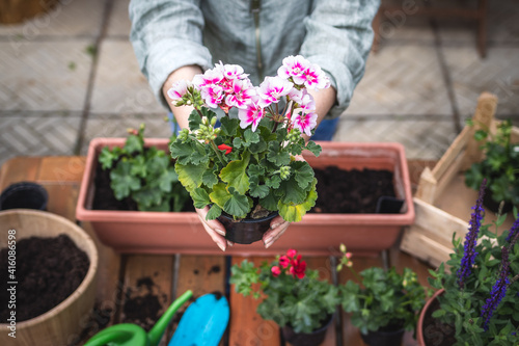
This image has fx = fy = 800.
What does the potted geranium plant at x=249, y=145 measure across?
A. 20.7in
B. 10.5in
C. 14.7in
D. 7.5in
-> B
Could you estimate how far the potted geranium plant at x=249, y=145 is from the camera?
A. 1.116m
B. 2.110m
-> A
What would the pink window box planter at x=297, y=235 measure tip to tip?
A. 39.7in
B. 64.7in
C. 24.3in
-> C
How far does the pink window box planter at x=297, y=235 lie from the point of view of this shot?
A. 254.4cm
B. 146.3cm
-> B
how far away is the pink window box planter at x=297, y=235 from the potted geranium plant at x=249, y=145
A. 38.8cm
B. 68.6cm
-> A
